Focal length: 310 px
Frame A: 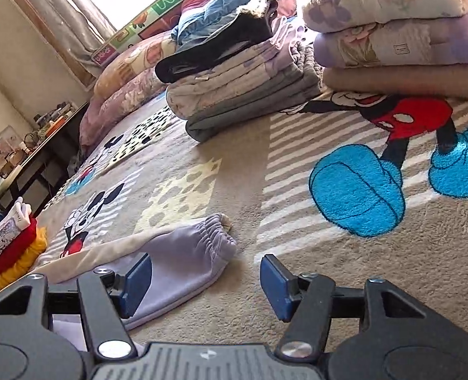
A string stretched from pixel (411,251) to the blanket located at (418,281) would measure 23mm.
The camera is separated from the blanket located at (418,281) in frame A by 161mm.
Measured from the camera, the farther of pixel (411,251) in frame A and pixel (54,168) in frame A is pixel (54,168) in frame A.
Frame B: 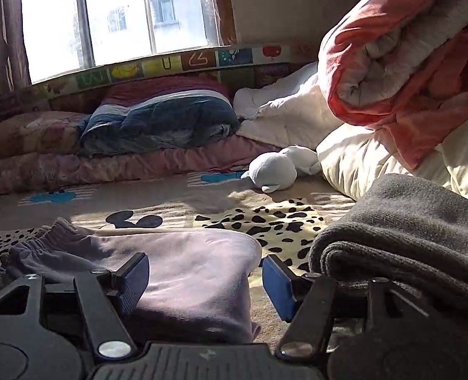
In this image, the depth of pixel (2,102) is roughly 1230mm.
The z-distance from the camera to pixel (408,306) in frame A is 72mm.
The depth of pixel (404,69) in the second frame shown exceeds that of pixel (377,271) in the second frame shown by 322mm.
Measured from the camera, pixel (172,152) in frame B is 996mm away.
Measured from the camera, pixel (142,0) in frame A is 1500mm away.
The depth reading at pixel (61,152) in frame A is 2198mm.
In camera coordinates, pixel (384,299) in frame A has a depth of 80mm.
